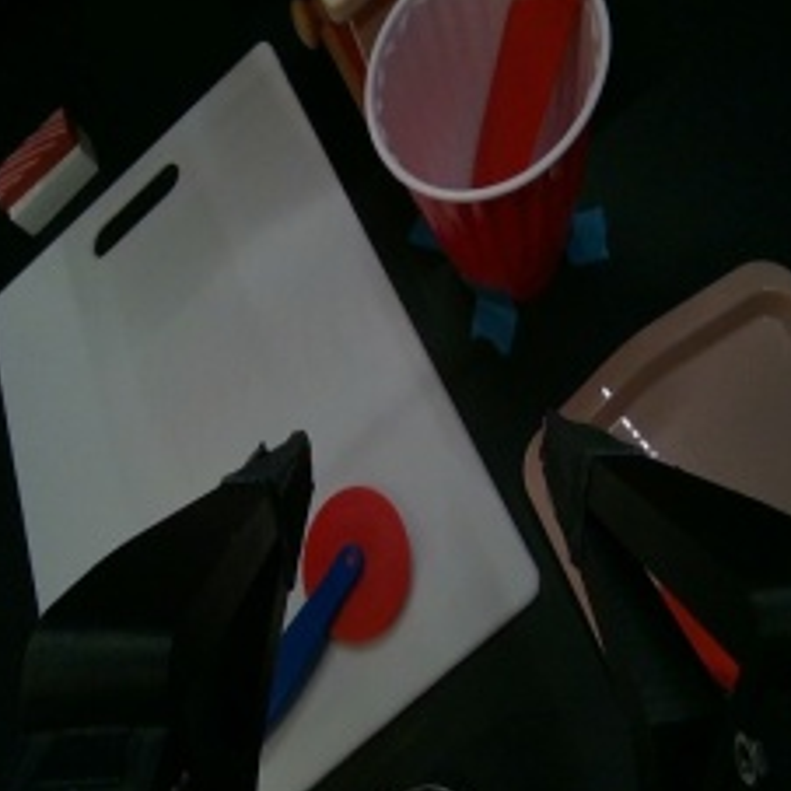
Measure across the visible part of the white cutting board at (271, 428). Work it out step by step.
True span ≈ 28.2 cm
Endpoints: (28, 552), (424, 350)
Span in the image = sqrt((424 - 28)^2 + (552 - 350)^2) = 445 px
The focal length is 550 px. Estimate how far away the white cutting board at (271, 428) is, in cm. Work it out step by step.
Depth = focal length * true span / span in the image = 550 * 28.2 / 445 = 34.9 cm
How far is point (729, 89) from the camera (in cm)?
30.0
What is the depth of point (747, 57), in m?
0.302
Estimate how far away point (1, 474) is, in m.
0.391
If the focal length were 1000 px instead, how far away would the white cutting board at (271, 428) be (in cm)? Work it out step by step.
Depth = focal length * true span / span in the image = 1000 * 28.2 / 445 = 63.4 cm
